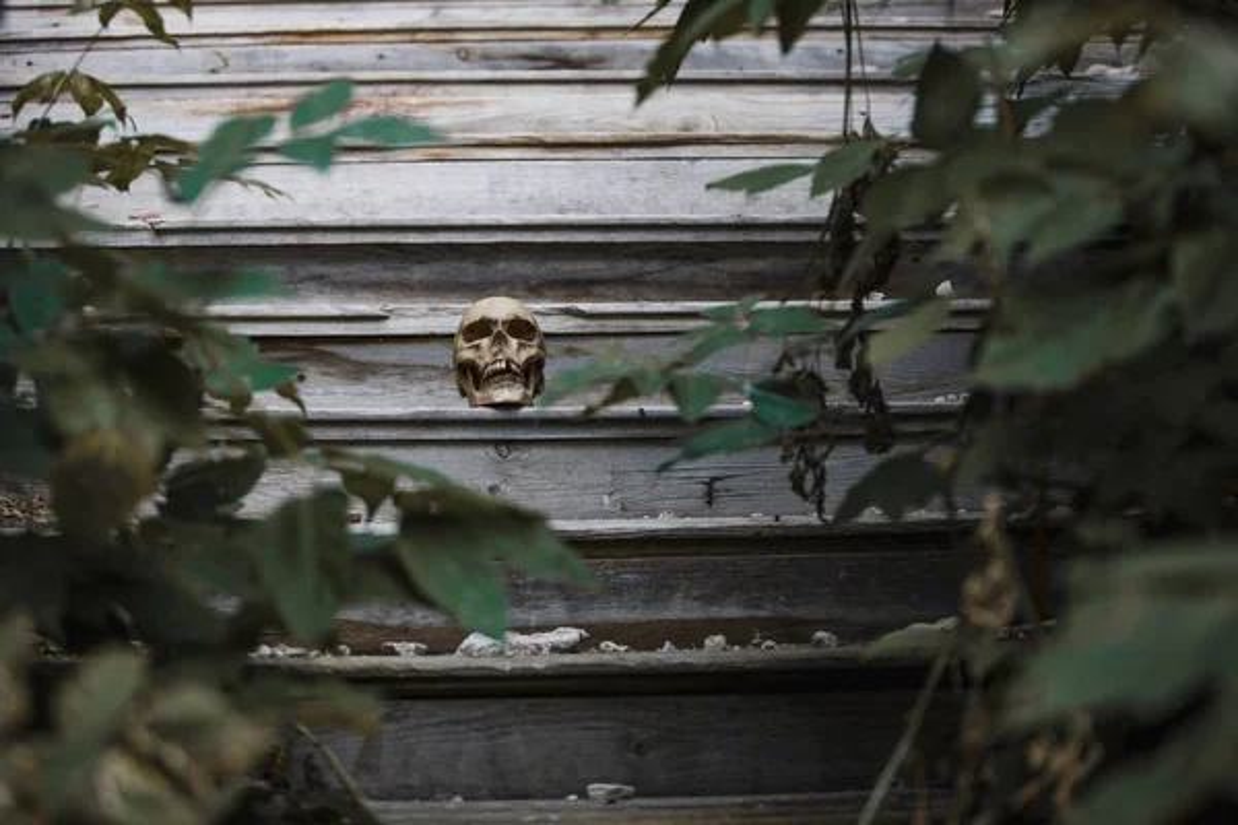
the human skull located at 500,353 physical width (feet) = 0.5
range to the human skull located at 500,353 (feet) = 14.8
